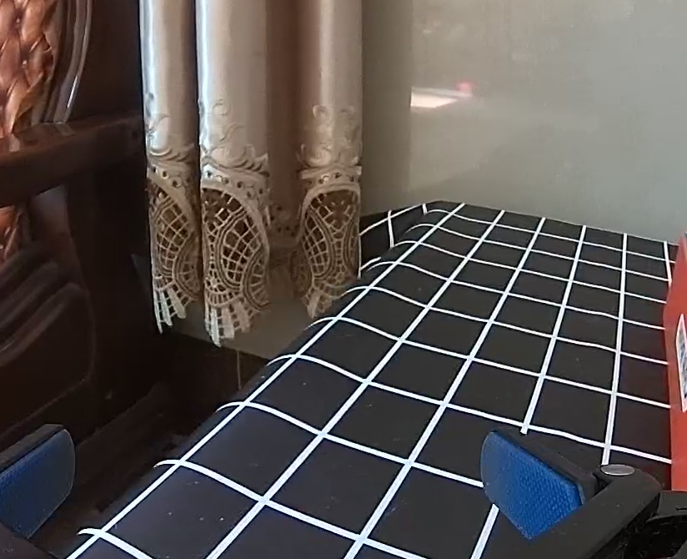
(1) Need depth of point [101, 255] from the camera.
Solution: about 60.9 cm
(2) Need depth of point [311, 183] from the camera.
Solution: about 59.2 cm
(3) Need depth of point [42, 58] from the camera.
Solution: about 56.7 cm
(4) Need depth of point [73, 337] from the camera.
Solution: about 60.6 cm
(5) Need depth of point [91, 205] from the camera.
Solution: about 58.6 cm
